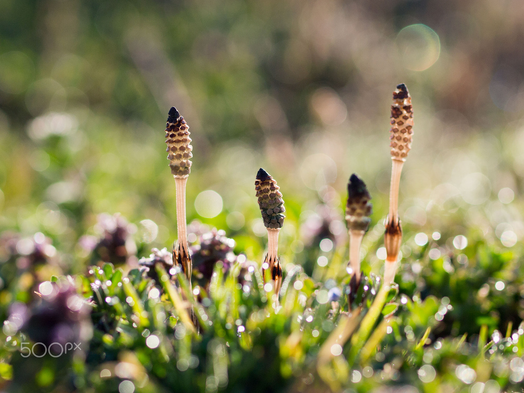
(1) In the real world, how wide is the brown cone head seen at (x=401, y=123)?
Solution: approximately 0.008 m
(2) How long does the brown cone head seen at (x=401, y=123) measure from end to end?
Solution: approximately 0.027 m
